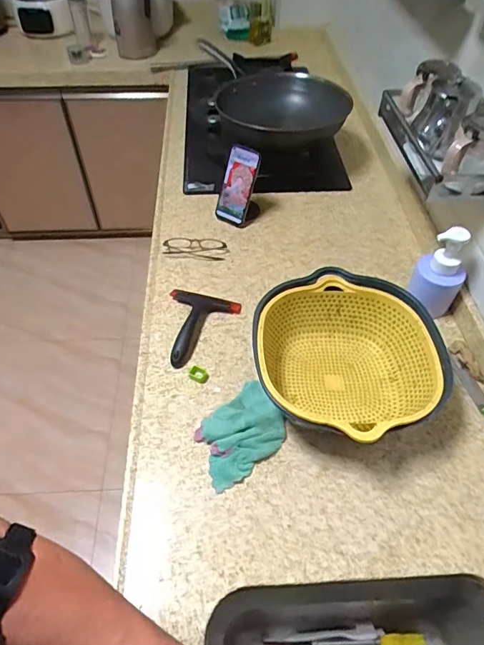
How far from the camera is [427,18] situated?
127.0cm

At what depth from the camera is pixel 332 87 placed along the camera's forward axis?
113.6 centimetres

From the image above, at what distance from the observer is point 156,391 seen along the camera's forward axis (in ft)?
2.379

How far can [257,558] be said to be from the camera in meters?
0.568

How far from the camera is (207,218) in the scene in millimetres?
1005

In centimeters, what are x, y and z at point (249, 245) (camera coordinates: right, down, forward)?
(1.7, -16.6, 94.9)

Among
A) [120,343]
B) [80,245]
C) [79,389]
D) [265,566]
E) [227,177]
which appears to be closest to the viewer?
[265,566]

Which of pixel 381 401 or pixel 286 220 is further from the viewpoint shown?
pixel 286 220

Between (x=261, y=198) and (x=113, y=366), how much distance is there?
94.7 cm

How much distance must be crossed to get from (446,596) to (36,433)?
133.6 centimetres

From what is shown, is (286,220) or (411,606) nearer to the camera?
(411,606)

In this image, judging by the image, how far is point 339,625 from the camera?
0.681m

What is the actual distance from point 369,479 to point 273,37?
155.0 cm

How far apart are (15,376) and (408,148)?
1518 mm

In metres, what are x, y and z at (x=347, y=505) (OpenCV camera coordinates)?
(0.146, 0.254, 0.611)

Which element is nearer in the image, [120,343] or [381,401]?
[381,401]

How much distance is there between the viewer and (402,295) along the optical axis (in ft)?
2.355

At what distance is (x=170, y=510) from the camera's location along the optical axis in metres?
0.605

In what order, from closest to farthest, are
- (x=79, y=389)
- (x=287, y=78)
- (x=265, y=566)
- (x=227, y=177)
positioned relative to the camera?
(x=265, y=566)
(x=227, y=177)
(x=287, y=78)
(x=79, y=389)

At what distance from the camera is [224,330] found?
81.4 centimetres

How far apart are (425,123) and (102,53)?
3.833ft

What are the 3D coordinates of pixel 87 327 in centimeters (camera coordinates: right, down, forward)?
(-63.0, 2.0, 179.2)

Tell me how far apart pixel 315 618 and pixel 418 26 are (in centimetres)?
149.9
